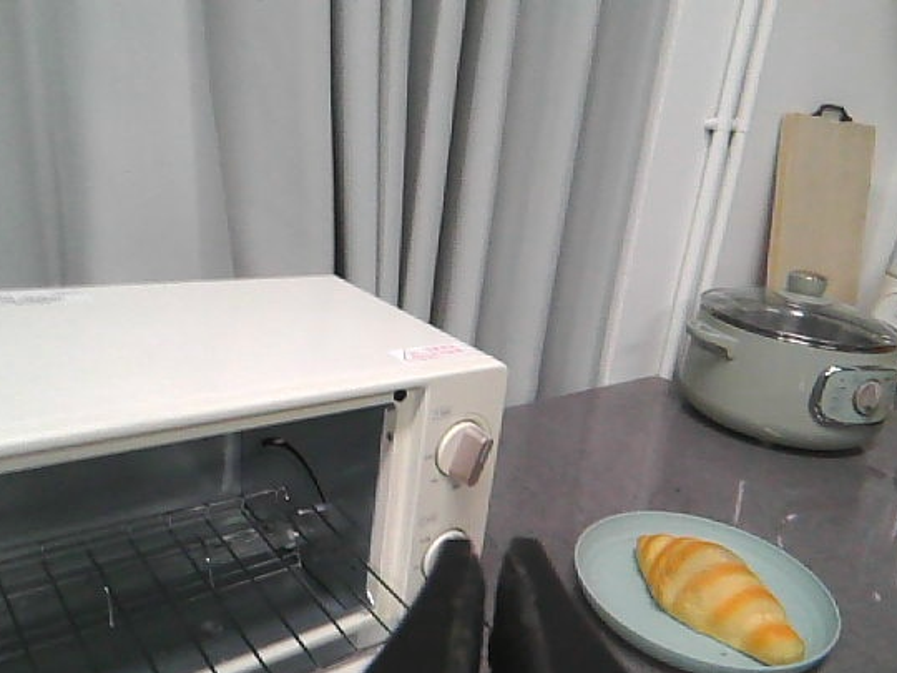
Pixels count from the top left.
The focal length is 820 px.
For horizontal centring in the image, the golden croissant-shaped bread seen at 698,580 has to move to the left.
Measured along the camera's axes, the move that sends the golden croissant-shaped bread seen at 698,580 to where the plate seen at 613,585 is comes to 2.3 inches left, 0.4 inches down and 1.0 inches forward.
